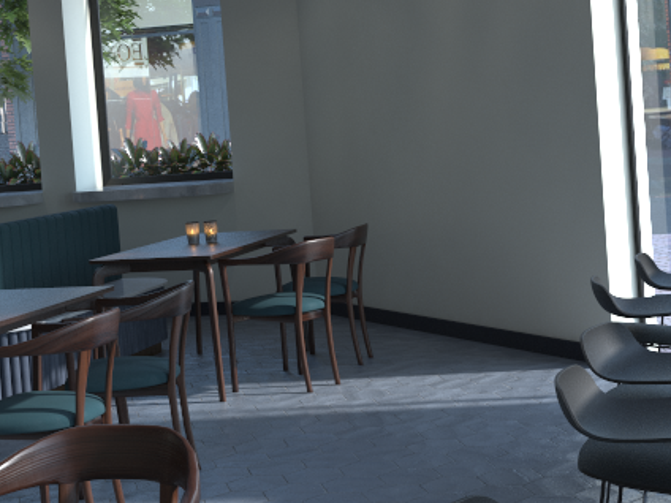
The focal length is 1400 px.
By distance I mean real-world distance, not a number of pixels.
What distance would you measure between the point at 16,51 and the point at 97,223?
9.79 feet

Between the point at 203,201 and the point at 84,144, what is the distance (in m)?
1.17

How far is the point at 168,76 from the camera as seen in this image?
1103 cm

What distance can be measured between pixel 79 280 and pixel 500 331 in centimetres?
262

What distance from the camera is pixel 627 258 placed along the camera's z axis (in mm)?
7483

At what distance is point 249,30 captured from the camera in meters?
10.3

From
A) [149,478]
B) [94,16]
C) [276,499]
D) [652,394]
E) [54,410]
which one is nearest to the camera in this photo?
[149,478]

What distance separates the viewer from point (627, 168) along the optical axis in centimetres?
746

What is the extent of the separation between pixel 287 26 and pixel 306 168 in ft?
3.45

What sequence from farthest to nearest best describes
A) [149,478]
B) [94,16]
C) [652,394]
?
[94,16]
[652,394]
[149,478]

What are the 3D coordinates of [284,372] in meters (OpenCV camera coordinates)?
(-0.29, 0.68, 7.97)

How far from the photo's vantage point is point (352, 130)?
9.64 metres

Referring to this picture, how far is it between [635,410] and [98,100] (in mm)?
8720

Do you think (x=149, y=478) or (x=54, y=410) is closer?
(x=149, y=478)

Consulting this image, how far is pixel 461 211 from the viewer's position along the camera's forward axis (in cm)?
857

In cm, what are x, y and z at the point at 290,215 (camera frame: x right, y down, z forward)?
(-33, -27, 1035)

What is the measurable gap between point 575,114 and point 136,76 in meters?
4.65

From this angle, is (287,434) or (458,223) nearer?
(287,434)

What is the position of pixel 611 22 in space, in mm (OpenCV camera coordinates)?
(1454, -1206, 7364)

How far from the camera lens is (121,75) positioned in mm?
11139

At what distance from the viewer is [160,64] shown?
1103cm

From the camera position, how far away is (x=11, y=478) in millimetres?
2938
